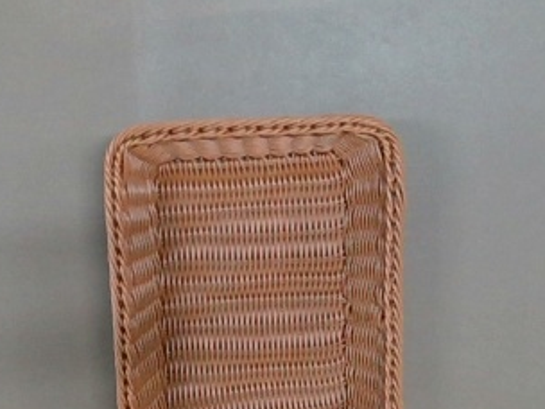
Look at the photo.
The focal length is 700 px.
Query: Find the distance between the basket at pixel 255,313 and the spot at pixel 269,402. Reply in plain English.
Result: 0.089 meters
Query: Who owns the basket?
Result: Can't tell from the photo
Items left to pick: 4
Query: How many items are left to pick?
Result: 4 items
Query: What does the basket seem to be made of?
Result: Woven wicker or wicker-like plastic
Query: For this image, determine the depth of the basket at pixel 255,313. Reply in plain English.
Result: Around 0.642 meters.
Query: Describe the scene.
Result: A woven, reddish-brown basket with a braided rim sits on a plain grey surface. It looks empty, and its near end is cut off by the bottom of the photo. Nothing else is in view.
